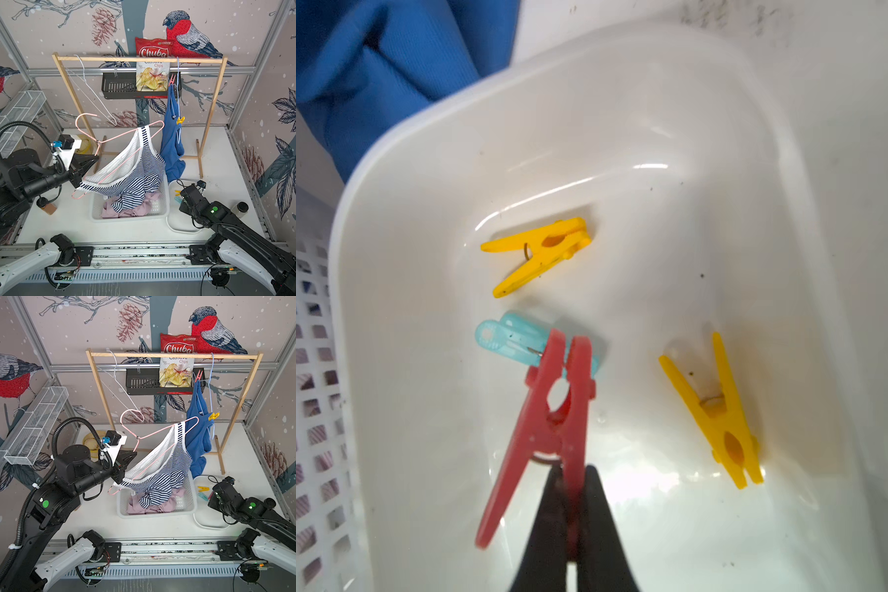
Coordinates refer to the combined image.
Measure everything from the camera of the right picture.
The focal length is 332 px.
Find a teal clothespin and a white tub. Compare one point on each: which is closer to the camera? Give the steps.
Teal clothespin: at (505, 338), depth: about 15.5 cm
White tub: at (340, 245), depth: about 12.5 cm
Compare the depths: 12.5 < 15.5
Closer to the camera: white tub
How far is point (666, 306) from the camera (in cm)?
15.0
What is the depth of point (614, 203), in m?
0.156
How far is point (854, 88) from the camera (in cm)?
13.2
